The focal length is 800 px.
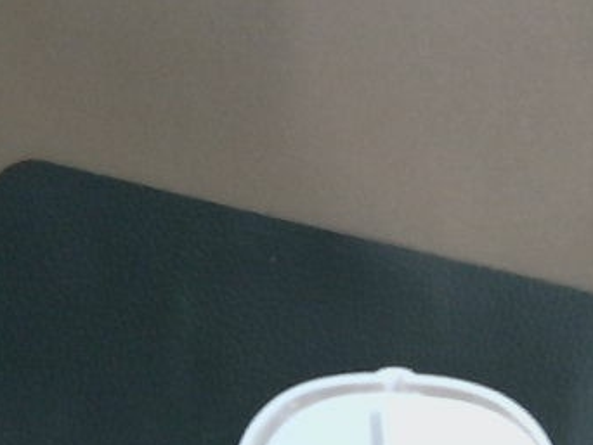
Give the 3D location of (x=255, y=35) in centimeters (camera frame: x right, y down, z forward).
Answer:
(-0.9, -4.0, 17.7)

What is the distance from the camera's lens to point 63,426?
177mm

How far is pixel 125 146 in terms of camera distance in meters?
0.179

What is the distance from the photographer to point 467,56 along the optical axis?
0.571 ft

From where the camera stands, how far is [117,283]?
0.177 metres

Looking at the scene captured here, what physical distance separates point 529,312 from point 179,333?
76 millimetres

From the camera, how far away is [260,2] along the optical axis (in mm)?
178

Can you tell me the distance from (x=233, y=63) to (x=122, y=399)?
3.04 inches

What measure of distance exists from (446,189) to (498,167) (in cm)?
1.2

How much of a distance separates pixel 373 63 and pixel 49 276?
3.32 inches

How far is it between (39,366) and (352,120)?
3.44 inches

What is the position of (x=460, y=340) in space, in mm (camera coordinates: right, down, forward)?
(35, 25, 171)

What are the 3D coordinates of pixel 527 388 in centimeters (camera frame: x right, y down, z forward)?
(5.0, 3.6, 17.0)

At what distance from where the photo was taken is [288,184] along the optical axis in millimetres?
176

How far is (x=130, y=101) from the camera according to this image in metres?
0.179

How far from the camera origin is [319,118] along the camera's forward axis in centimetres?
17.6

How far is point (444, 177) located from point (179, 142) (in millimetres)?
58

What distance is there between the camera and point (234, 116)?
0.177 m
